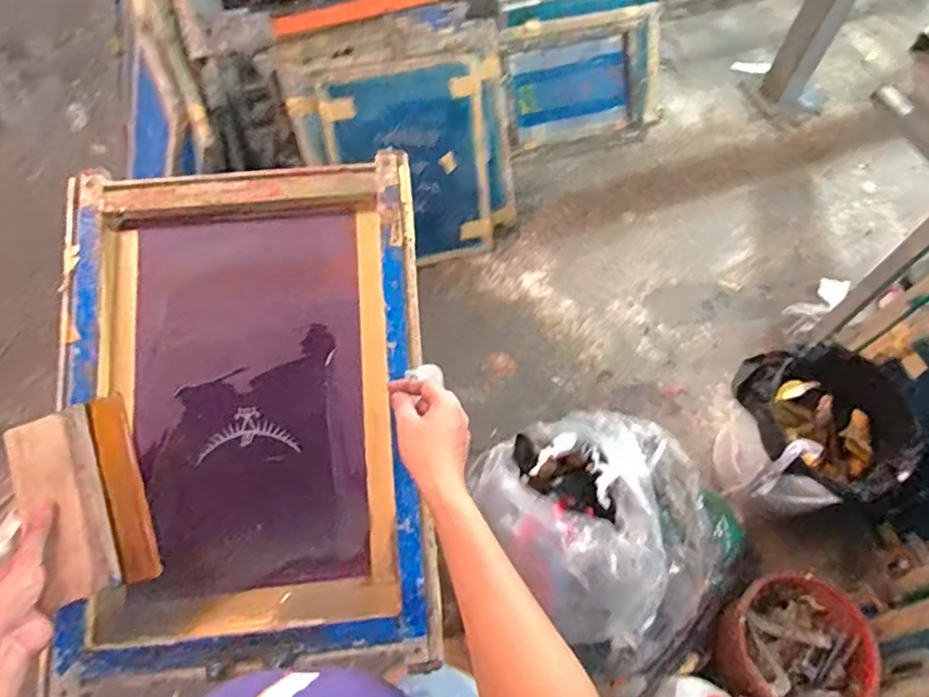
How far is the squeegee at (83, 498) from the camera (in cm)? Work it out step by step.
Edge pixels: (57, 412), (102, 589)
Physical span ≈ 17.6 cm
Span in pixels = √((102 − 57)² + (589 − 412)²) = 183 px
Focal length ≈ 620 px
Depth = focal length × physical span / span in pixels = 620 × 17.6 / 183 = 59.6 cm
